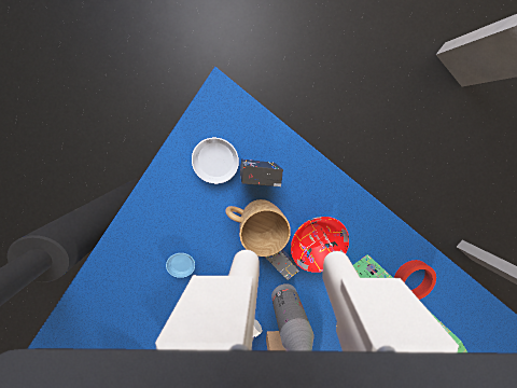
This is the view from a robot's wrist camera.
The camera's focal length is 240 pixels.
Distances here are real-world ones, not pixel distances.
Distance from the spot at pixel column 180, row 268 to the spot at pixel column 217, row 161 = 22.7 centimetres
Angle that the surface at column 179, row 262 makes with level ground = 1°
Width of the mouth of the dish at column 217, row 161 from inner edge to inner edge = 7.6 centimetres
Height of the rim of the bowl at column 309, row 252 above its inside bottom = 4.1 centimetres
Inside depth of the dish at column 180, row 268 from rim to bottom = 0.9 centimetres
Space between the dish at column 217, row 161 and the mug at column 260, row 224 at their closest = 4.4 centimetres
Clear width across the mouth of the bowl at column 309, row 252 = 11.6 centimetres
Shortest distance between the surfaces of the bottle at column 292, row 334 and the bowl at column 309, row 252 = 6.4 centimetres
